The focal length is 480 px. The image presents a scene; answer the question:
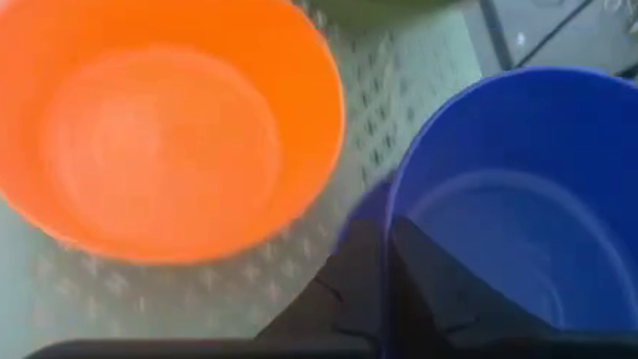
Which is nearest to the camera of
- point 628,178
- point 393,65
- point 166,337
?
point 628,178

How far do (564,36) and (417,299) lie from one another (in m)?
1.542

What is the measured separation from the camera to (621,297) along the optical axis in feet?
0.484

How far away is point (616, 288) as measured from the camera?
148 millimetres

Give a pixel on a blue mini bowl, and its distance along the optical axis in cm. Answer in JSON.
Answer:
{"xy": [575, 235], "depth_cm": 15.1}

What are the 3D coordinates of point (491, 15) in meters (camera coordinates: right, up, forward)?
(0.484, 0.460, 1.309)

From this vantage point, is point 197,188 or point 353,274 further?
point 197,188

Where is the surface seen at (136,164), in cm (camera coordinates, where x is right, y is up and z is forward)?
(-6.9, 0.6, 18.6)

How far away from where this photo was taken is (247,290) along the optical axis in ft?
0.590

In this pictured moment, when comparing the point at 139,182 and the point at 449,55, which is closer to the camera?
the point at 139,182

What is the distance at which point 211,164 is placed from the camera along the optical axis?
195 mm

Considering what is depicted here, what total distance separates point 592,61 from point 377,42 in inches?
54.31

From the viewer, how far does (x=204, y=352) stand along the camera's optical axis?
0.117ft

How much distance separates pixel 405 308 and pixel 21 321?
134mm

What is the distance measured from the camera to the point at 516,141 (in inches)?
5.57

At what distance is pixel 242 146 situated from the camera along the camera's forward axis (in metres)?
0.202

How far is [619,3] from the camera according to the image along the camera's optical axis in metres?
1.505

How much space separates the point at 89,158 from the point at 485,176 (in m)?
0.141
